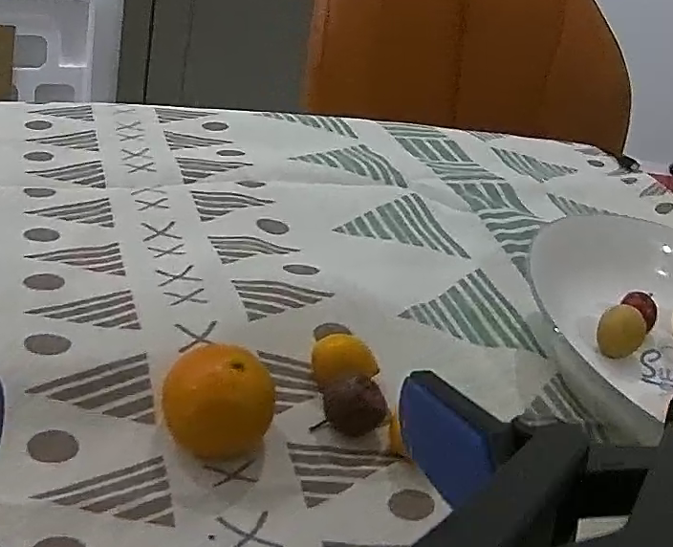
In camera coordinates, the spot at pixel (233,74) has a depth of 172.9 cm.
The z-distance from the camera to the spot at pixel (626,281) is 40.2 cm.
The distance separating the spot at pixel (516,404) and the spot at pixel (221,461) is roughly 13.7 cm.
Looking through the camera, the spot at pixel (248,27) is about 167.6 cm away.
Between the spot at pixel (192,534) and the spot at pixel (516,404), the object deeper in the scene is the spot at pixel (516,404).
